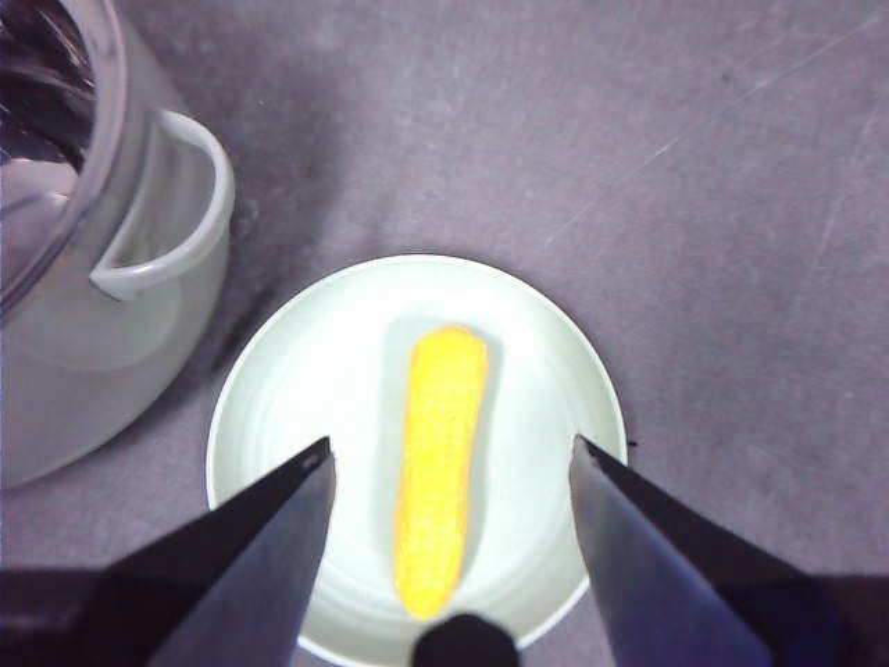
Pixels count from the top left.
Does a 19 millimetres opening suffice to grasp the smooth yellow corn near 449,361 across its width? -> No.
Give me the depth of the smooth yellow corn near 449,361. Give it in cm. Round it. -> Approximately 30 centimetres.
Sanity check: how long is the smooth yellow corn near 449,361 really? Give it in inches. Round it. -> Approximately 5 inches.
